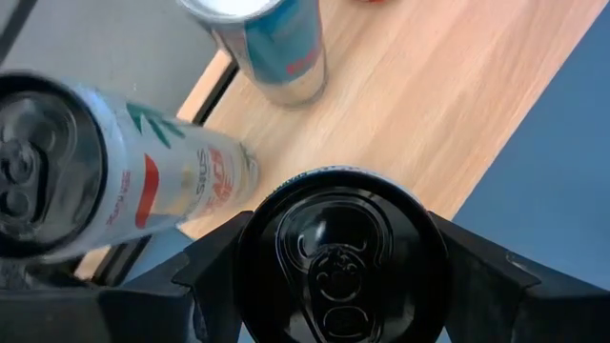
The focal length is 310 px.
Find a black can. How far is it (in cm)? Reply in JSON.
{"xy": [341, 263], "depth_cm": 8.1}
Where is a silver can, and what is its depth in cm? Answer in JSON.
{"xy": [115, 171], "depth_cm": 8.1}
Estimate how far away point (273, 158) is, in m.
0.229
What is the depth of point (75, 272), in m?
0.275
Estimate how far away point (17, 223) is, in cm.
7.9
